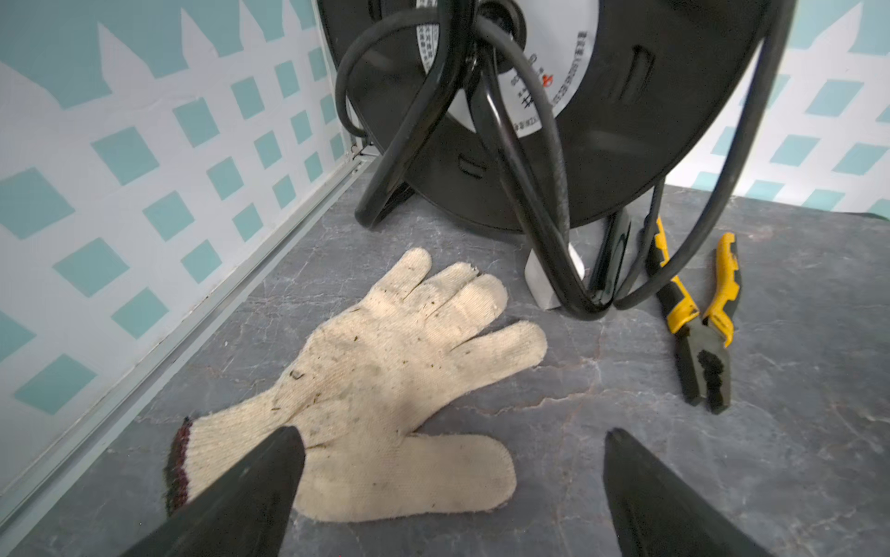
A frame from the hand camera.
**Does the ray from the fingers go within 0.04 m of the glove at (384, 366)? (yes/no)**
No.

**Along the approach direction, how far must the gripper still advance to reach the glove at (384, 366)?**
About 8.8 cm.

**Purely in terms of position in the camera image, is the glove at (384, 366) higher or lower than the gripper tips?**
Higher.

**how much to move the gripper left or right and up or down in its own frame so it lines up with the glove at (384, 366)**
3.9 cm left; 5.2 cm down.

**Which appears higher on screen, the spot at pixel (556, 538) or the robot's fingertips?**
The robot's fingertips.

